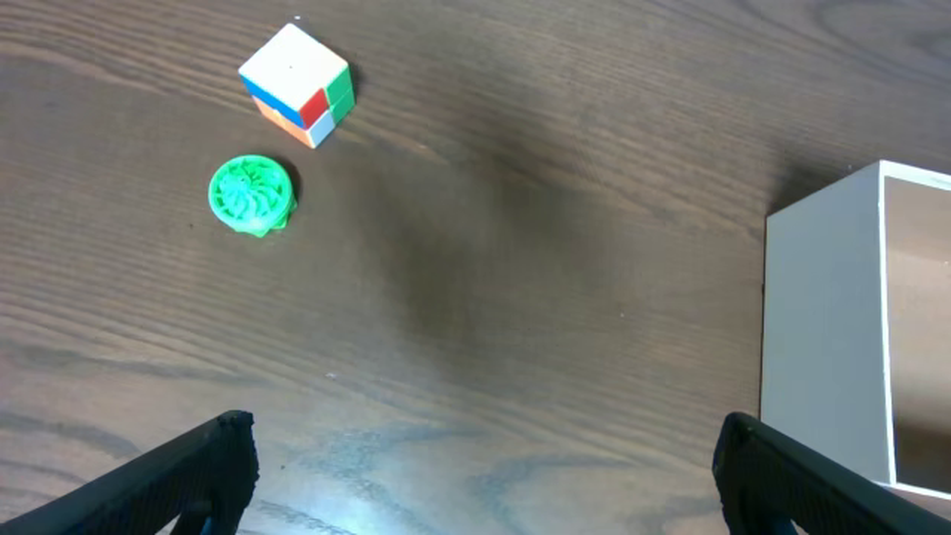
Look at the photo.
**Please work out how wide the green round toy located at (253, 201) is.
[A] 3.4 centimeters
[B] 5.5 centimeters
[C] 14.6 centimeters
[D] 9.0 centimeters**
[B]

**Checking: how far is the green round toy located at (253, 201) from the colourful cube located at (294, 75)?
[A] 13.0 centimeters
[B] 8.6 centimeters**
[B]

